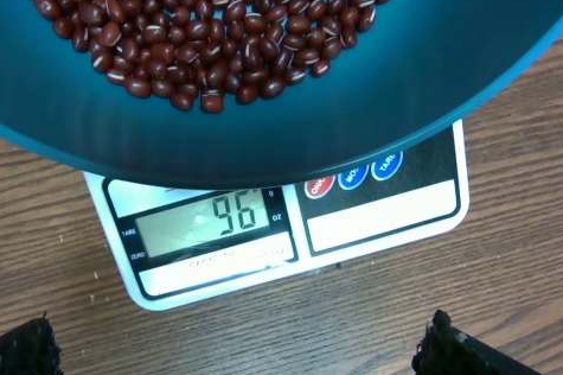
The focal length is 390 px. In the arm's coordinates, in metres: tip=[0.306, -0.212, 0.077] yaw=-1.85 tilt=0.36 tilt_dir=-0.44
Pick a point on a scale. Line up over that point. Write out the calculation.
Scale: at (204, 242)
Where the gripper would land: (235, 269)
Gap right in the picture: about -0.013 m
Gap up in the picture: about 0.012 m
Picture right, in the arm's axes = (cos(yaw), sin(yaw)) = (cos(-1.85), sin(-1.85)) = (-0.276, -0.961)
Picture up, in the arm's axes = (-sin(yaw), cos(yaw)) = (0.961, -0.276)
Move = gap right * picture right + gap up * picture up = -0.013 * (-0.276, -0.961) + 0.012 * (0.961, -0.276) = (0.015, 0.009) m
Target = tip + move = (0.306, -0.212) + (0.015, 0.009) = (0.321, -0.203) m
Length of the move = sqrt(0.015^2 + 0.009^2) = 0.017 m
Already lined up (within 0.02 m)? 0.017 < 0.02, so yes
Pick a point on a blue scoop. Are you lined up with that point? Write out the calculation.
Blue scoop: at (449, 44)
Where the gripper would land: (235, 269)
Gap right in the picture: about 0.050 m
Gap up in the picture: about 0.075 m
Picture right, in the arm's axes = (cos(yaw), sin(yaw)) = (cos(-1.85), sin(-1.85)) = (-0.276, -0.961)
Picture up, in the arm's axes = (-sin(yaw), cos(yaw)) = (0.961, -0.276)
Move = gap right * picture right + gap up * picture up = 0.050 * (-0.276, -0.961) + 0.075 * (0.961, -0.276) = (0.058, -0.069) m
Target = tip + move = (0.306, -0.212) + (0.058, -0.069) = (0.364, -0.281) m
Length of the move = sqrt(0.058^2 + (-0.069)^2) = 0.090 m
Lined up (within 0.02 m)? 0.090 >= 0.02, so no
